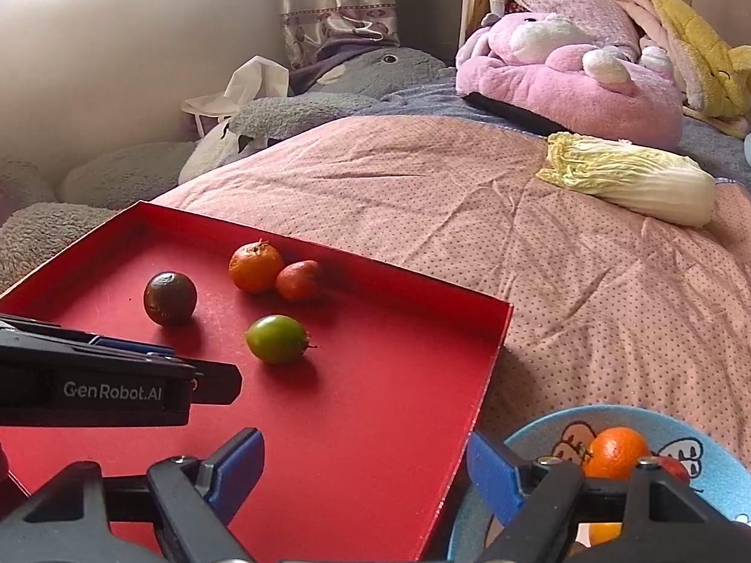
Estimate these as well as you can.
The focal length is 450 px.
Supposing the image were spun a quarter turn four times, would the orange fruit seen at (614, 453) lie to the left or right of the dark brown fruit seen at (171, 292)? -> Right
For a loop over y counting down from height-1 in top-left-origin pixel coordinates, which is reached first, the orange fruit seen at (614, 453) or the green tomato seen at (275, 338)? -> The orange fruit
Which half of a mirrored copy of this photo contains the part of the blue cartoon plate seen at (564, 434), right or left? -> Left
